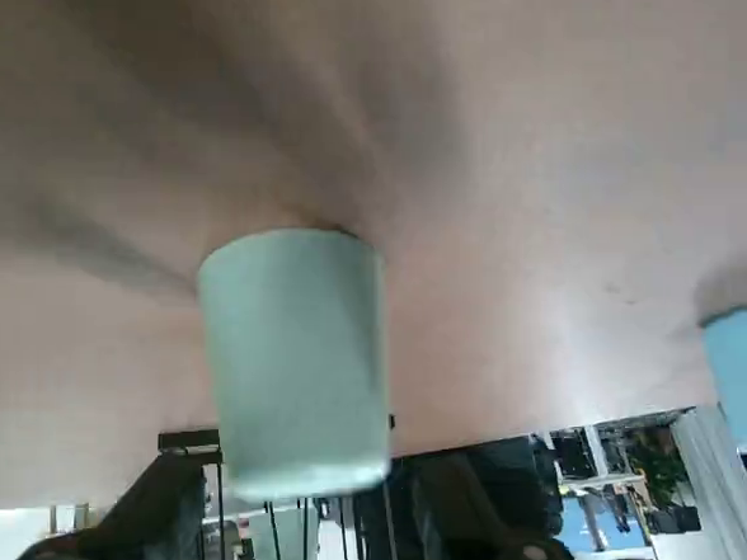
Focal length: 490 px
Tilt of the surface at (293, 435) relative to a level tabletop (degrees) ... 88
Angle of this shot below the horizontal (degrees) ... 27
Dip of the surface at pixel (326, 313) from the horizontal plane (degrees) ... 84
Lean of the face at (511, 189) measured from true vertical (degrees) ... 90
